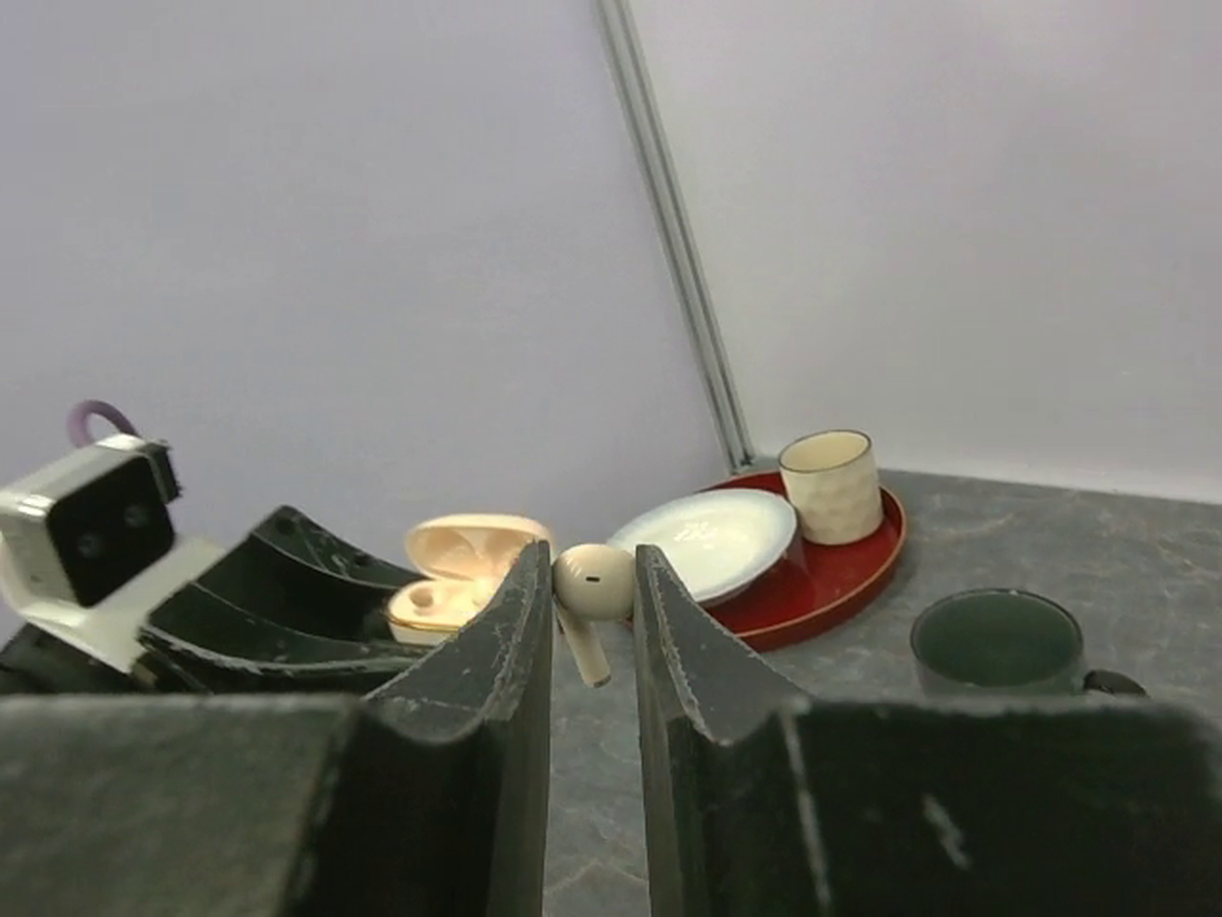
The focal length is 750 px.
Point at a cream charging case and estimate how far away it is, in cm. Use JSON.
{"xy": [464, 553], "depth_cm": 23.6}
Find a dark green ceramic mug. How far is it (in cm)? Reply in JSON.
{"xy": [986, 640], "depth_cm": 47.2}
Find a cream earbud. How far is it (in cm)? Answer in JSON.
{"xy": [592, 574], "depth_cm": 14.3}
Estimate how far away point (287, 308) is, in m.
0.67
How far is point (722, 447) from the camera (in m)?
1.03
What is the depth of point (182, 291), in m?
0.62
